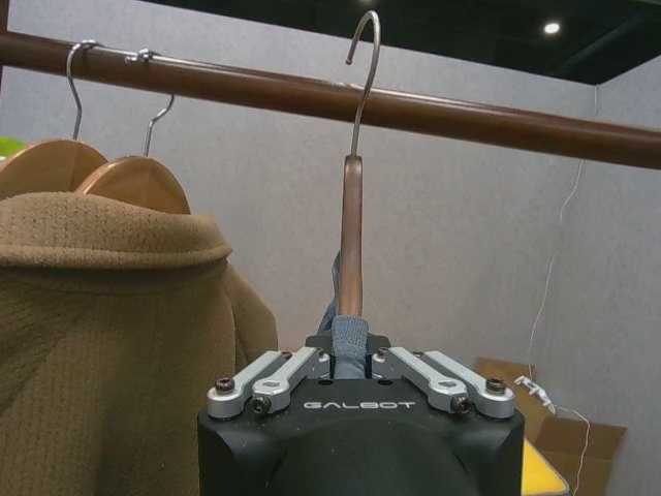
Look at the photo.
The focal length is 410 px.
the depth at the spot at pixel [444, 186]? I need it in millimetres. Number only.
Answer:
1960
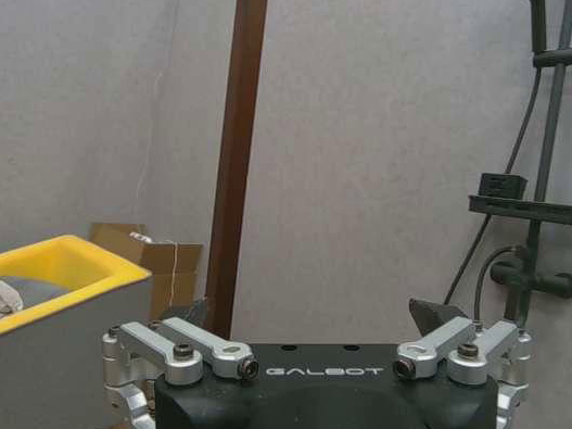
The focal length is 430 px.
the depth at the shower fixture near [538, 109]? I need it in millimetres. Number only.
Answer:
1063
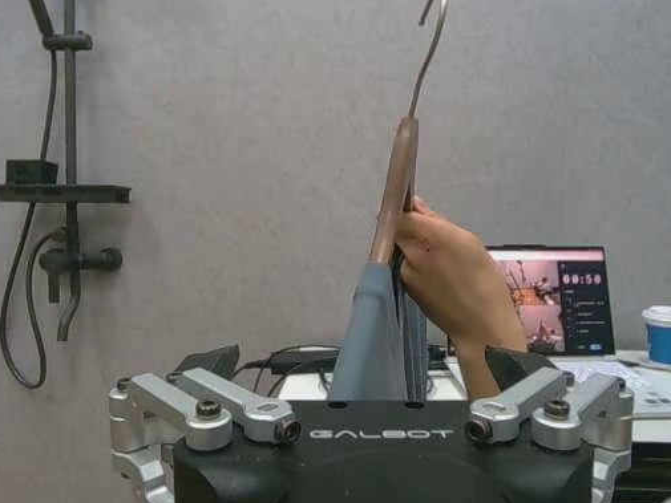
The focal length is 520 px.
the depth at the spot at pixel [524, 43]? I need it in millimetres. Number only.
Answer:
1224
